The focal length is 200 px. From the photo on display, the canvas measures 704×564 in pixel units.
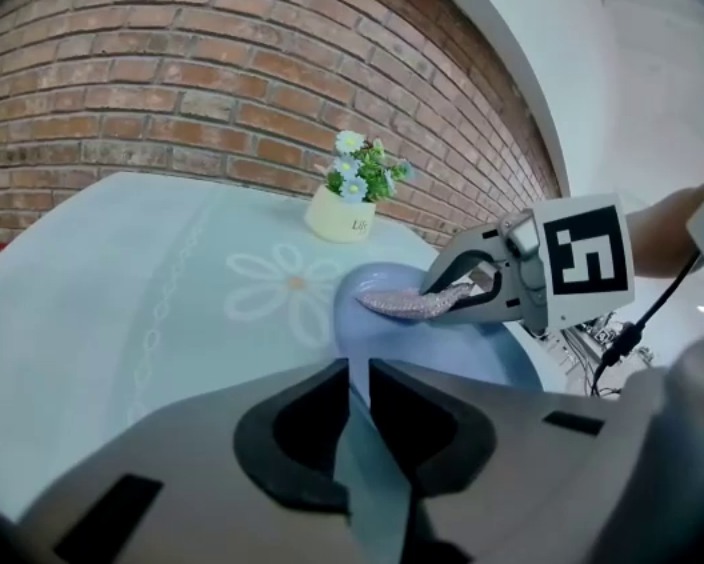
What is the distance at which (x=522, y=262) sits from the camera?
0.130 meters

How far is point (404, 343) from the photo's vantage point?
198 millimetres

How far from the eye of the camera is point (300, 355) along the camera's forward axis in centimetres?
15.0

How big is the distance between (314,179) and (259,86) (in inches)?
9.64

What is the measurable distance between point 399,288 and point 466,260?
94 millimetres

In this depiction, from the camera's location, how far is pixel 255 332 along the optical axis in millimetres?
149

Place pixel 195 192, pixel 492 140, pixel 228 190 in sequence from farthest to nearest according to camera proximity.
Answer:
pixel 492 140 → pixel 228 190 → pixel 195 192

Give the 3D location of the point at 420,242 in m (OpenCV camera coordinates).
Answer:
(0.195, -0.112, 0.545)

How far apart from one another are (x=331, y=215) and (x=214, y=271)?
191mm

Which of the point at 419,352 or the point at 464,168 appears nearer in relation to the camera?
the point at 419,352

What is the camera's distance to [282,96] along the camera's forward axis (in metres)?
0.306

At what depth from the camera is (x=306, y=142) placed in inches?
15.34

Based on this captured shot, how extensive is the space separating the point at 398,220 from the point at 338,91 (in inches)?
16.80

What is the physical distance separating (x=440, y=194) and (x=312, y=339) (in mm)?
700

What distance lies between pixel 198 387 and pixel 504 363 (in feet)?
1.011

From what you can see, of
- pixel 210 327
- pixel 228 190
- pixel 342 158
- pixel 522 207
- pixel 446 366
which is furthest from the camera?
pixel 522 207

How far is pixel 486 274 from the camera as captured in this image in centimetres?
91.2

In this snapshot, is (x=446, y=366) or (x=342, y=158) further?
(x=342, y=158)

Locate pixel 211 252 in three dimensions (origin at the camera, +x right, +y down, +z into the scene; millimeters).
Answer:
(-157, -30, 197)

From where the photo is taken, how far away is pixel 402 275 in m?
0.263

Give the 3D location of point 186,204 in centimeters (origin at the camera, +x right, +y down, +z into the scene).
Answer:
(-26.2, -11.6, 24.9)

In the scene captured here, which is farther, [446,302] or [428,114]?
[428,114]

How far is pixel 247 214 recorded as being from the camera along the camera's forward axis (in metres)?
0.299
